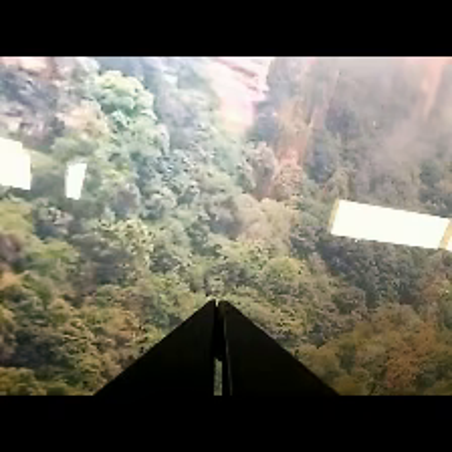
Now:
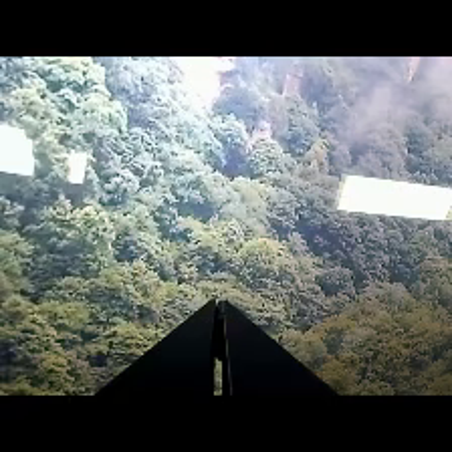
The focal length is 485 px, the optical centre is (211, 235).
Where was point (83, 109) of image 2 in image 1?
[131, 131]
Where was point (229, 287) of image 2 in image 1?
[251, 301]
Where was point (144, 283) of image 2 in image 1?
[175, 293]
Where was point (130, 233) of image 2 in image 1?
[165, 246]
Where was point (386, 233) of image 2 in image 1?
[398, 257]
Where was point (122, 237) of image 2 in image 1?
[158, 249]
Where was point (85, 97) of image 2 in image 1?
[134, 120]
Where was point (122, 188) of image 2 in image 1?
[160, 204]
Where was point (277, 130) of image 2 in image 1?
[303, 157]
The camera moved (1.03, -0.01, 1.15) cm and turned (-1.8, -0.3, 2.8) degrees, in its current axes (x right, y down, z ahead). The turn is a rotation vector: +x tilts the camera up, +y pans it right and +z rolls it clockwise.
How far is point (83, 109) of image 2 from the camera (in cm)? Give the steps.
Same point in image 1: (131, 131)
Lens distortion: small
With the camera's turn undone = (131, 131) rotated by (1.8, 0.3, -2.8) degrees = (128, 119)
Parallax in x = 128 - 83 = 45 px
Pixels from centre = 128 - 211 = -83 px
Depth = (focal length * move right - pixels from centre * move ahead) / parallax = (485 * 1.03 - (-83) * 1.15) / 45 = (499.55 - (-95.45)) / 45 = 595 / 45 = 13.2 cm
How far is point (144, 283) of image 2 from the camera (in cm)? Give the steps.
Same point in image 1: (175, 293)
Lens distortion: small
With the camera's turn undone = (175, 293) rotated by (1.8, 0.3, -2.8) degrees = (180, 279)
Parallax in x = 180 - 144 = 36 px
Pixels from centre = 180 - 211 = -31 px
Depth = (focal length * move right - pixels from centre * move ahead) / parallax = (485 * 1.03 - (-31) * 1.15) / 36 = (499.55 - (-35.65)) / 36 = 535.2 / 36 = 14.9 cm
